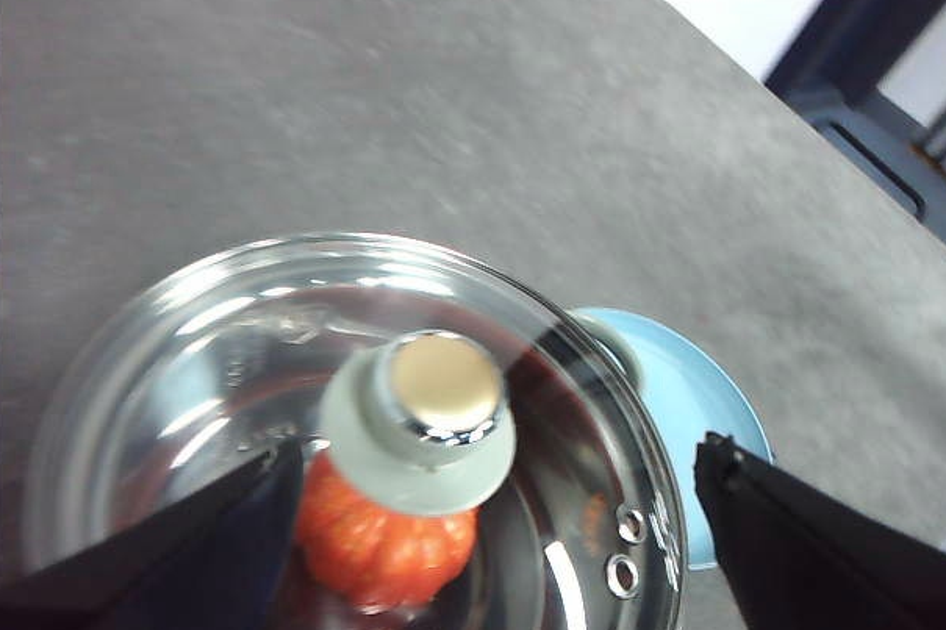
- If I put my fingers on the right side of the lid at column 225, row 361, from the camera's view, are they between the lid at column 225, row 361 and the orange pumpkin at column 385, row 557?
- yes
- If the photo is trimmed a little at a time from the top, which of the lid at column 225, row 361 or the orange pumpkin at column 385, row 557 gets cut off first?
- the lid
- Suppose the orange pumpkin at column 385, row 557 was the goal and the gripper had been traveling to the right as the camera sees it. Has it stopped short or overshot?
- overshot
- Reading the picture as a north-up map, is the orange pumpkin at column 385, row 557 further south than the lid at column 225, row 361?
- yes
